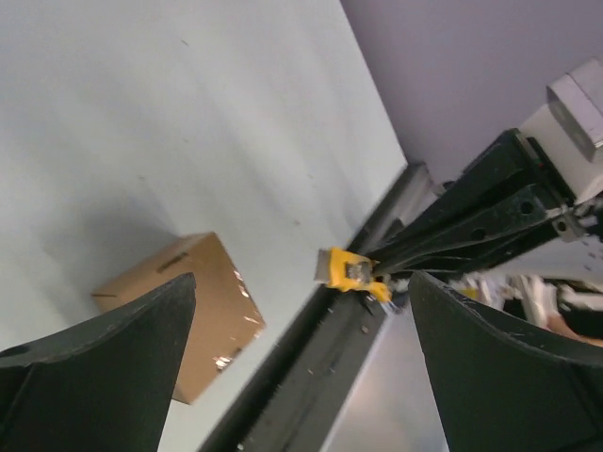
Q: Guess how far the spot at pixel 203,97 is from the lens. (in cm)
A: 42.2 cm
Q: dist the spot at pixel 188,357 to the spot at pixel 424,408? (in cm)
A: 57.4 cm
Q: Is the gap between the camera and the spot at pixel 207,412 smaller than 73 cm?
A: Yes
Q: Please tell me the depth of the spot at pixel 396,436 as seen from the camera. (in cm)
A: 62.5 cm
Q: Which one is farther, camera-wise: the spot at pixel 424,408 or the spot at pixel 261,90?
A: The spot at pixel 424,408
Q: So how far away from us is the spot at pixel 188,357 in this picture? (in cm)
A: 30.6 cm
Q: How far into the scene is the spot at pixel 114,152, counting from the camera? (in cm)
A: 34.2 cm
